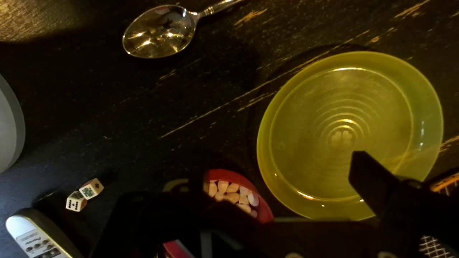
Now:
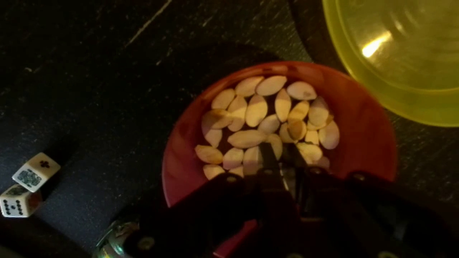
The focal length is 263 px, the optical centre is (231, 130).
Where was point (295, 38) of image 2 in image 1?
[246, 155]
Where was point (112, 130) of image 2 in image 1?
[138, 176]
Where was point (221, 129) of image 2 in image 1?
hidden
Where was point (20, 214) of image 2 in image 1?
[75, 209]
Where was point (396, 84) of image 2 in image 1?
[296, 189]
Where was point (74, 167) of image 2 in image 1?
[111, 189]
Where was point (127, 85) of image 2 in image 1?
[153, 156]
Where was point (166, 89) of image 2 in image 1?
[173, 162]
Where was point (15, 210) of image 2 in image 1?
[74, 206]
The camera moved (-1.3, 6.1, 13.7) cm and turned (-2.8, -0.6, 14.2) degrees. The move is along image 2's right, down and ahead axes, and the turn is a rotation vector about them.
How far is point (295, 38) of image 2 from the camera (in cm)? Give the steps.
In image 1: (246, 155)
Lens distortion: small
With the camera's turn undone = (246, 155) rotated by (2.8, 0.6, -14.2) degrees = (253, 137)
Parallax in y = 137 − 38 = 99 px
Pixels from centre = 137 − 130 = 7 px
Depth = (focal length × move down − pixels from centre × move ahead) / parallax = (263 × 6.1 − 7 × 13.7) / 99 = (1604.3 − 95.9) / 99 = 1508.4 / 99 = 15.2 cm
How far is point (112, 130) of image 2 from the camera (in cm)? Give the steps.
In image 1: (138, 176)
Lens distortion: small
With the camera's turn undone = (138, 176) rotated by (2.8, 0.6, -14.2) degrees = (154, 184)
Parallax in y = 184 − 130 = 54 px
Pixels from centre = 184 − 130 = 54 px
Depth = (focal length × move down − pixels from centre × move ahead) / parallax = (263 × 6.1 − 54 × 13.7) / 54 = (1604.3 − 739.8) / 54 = 864.5 / 54 = 16.0 cm
